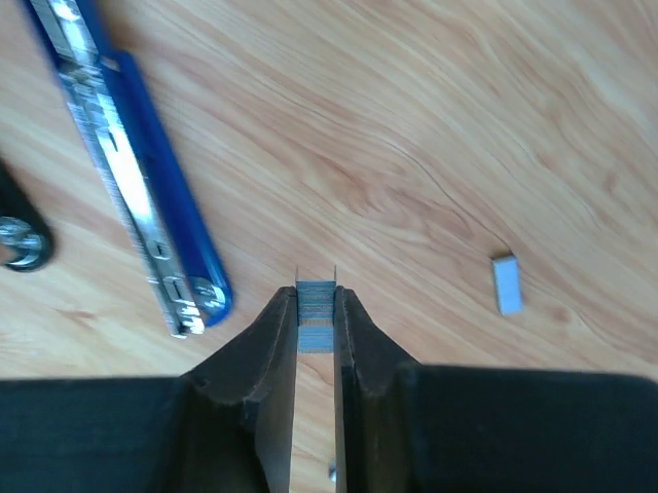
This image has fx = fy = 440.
How far back from the lens is the surface at <66, 21>? Answer in mm. Answer in a sentence.
Answer: It's about 181 mm away.
is the opened blue stapler at <134, 175> more distant from the lens than the short grey metal staple strip at <316, 313>
Answer: Yes.
Work out how far the surface at <367, 379> is from the camera's viewpoint. Answer in mm. Answer in a sentence.
Answer: Its depth is about 73 mm.
camera to the surface at <406, 27> longer than camera to the surface at <301, 447>?
Answer: No.
Identify whichever of the surface at <198, 83> and the surface at <307, 251> lies farther from the camera. Tell me briefly.
Answer: Probably the surface at <307, 251>.
How far does the camera sit from the surface at <247, 108>? Answer in mm. Tell me briefly.
Answer: 220 mm or so.
What is the direct line distance between the surface at <367, 379> and the short grey metal staple strip at <316, 313>? Answer in mm. Tell me briefly.
Answer: Just about 73 mm.
